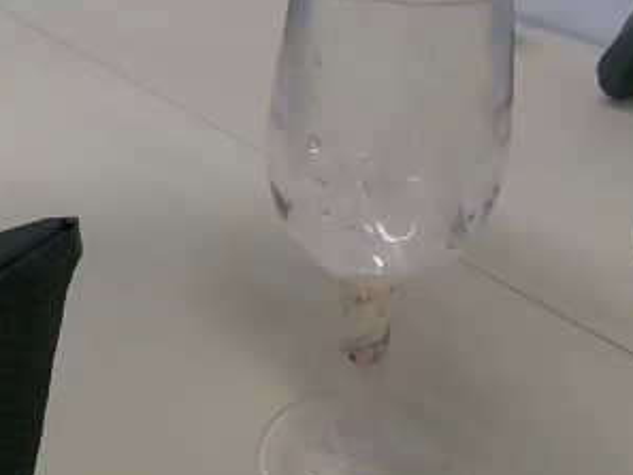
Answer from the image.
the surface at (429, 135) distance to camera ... 20.7 centimeters
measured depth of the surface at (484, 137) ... 21.5 centimeters
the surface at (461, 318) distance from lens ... 37.4 centimeters
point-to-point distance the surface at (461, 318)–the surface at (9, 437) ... 30.9 centimeters
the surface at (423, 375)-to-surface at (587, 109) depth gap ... 24.5 centimeters
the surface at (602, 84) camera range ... 58.3 centimeters
